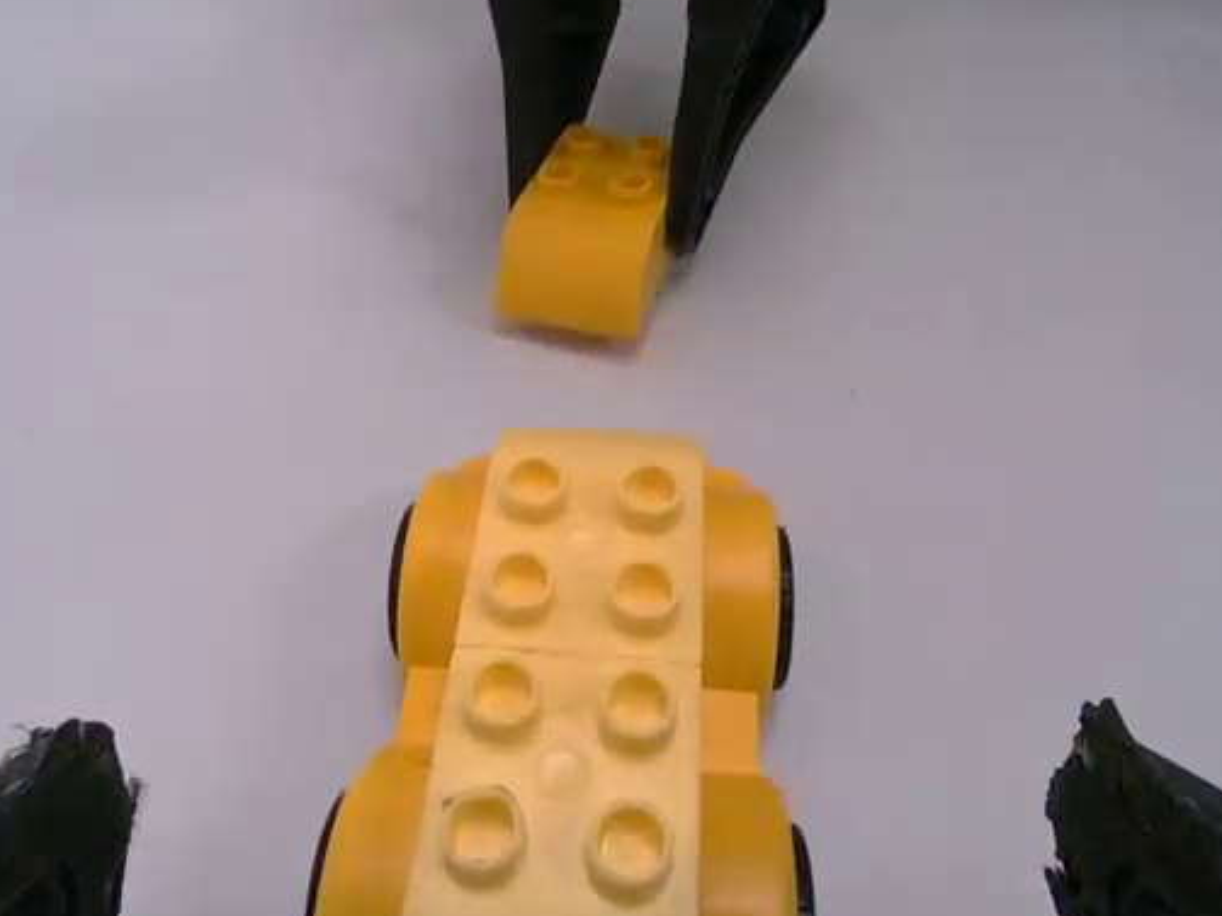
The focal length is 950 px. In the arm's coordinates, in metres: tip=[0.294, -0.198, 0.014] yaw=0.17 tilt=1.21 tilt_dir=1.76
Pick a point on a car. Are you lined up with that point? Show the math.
Car: pixel (574, 683)
Where the gripper would land, going straight down: (593, 832)
Error right in the image ≈ -0.002 m
Error up in the image ≈ 0.020 m
Image right, in the arm's axes = (cos(yaw), sin(yaw)) = (cos(0.17), sin(0.17)) = (0.986, 0.169)
Image up, in the arm's axes = (-sin(yaw), cos(yaw)) = (-0.169, 0.986)
Move = error right × image right + error up × image up = -0.002 × (0.986, 0.169) + 0.020 × (-0.169, 0.986) = (-0.005, 0.019) m
Target = tip + move = (0.294, -0.198) + (-0.005, 0.019) = (0.289, -0.179) m
Distance to move = √((-0.005)² + 0.019²) = 0.01965 m
Lined up (within 0.02 m)? 0.01965 < 0.02, so yes
